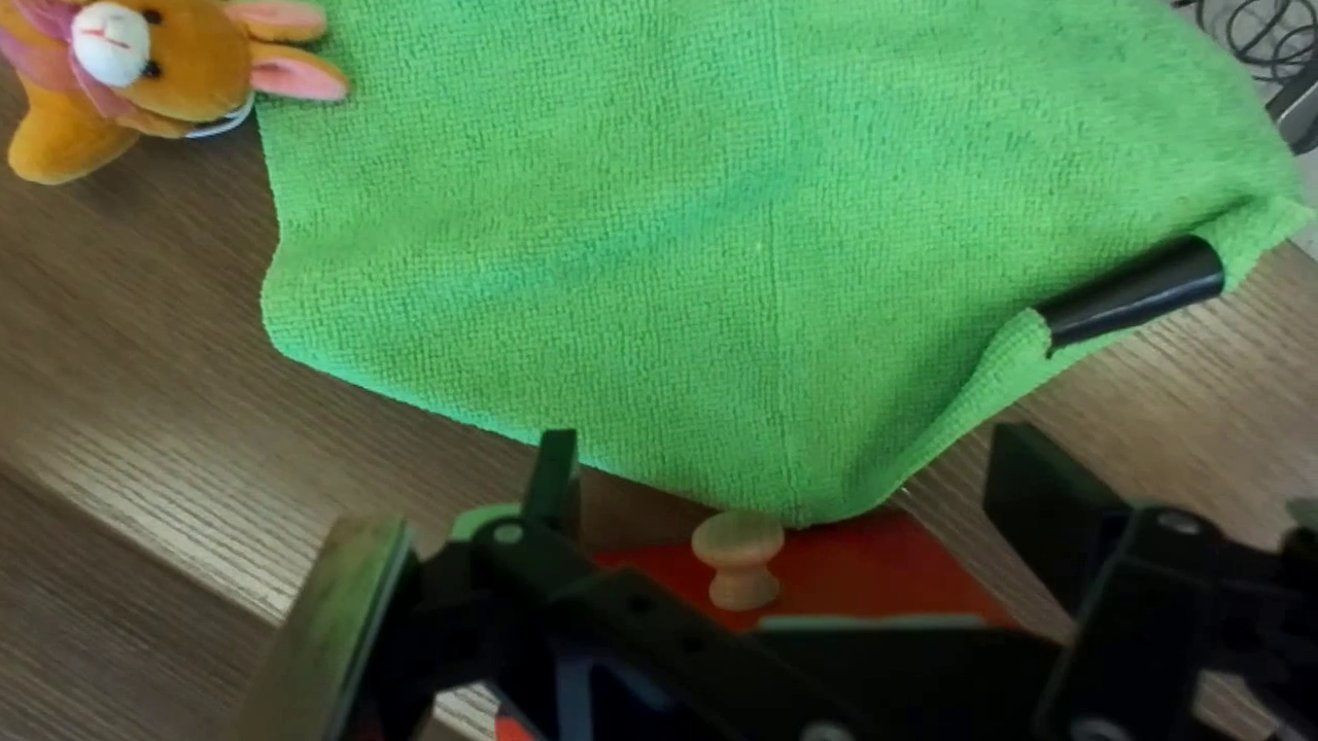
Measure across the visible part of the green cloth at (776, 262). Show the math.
Physical size ≈ 26.9 cm
Opposite edges: (273, 262), (1253, 262)
Apparent size = 1253 − 273 = 980 px
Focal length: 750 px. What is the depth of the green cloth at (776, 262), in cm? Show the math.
Distance = focal length × physical size / apparent size = 750 × 26.9 / 980 = 20.6 cm
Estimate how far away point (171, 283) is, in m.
0.23
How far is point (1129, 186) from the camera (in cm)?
20.8
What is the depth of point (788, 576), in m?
0.20
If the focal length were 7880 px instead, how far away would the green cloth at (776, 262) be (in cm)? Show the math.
Distance = focal length × physical size / apparent size = 7880 × 26.9 / 980 = 216.3 cm
